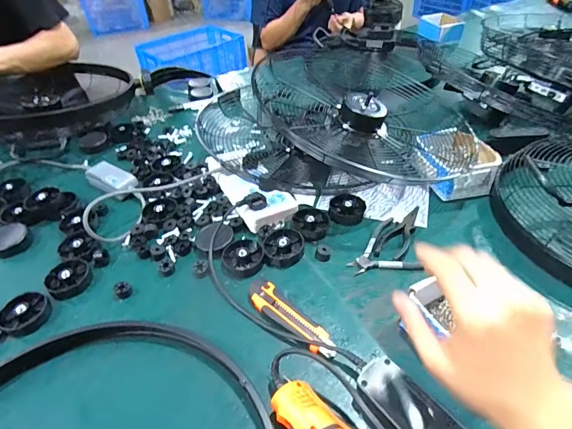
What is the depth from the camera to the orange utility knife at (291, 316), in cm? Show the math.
Edges: (251, 284), (334, 357)
Real size across the line of sight ≈ 15.7 cm
Apparent size = √((334 − 251)² + (357 − 284)²) = 111 px
Focal length ≈ 370 px
Distance from the camera = focal length × real size ÷ apparent size = 370 × 15.7 ÷ 111 = 52.3 cm
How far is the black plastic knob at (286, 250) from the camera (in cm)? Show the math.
Edges: (263, 247), (304, 247)
Real size across the line of sight ≈ 7.0 cm
Apparent size = 304 − 263 = 41 px
Distance from the camera = focal length × real size ÷ apparent size = 370 × 7.0 ÷ 41 = 63.2 cm
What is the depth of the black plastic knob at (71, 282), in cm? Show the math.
Edges: (47, 290), (91, 267)
Real size across the line of sight ≈ 8.4 cm
Apparent size = √((91 − 47)² + (290 − 267)²) = 50 px
Distance from the camera = focal length × real size ÷ apparent size = 370 × 8.4 ÷ 50 = 62.2 cm
